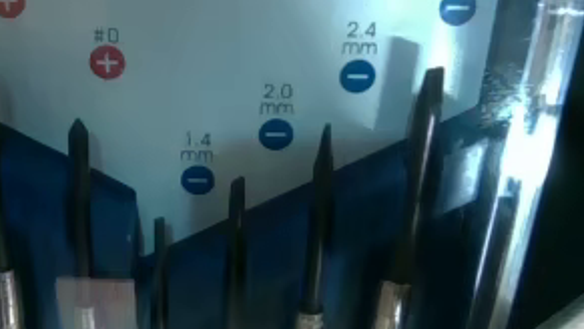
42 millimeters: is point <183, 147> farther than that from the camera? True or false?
True.
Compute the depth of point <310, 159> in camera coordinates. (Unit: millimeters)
Close to 80 millimeters.
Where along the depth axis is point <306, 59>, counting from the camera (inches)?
Depth: 2.9 inches.
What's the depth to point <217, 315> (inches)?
It's 3.4 inches away.
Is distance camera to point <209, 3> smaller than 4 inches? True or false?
True.
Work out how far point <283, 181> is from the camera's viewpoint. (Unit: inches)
Roughly 3.2 inches from the viewpoint.
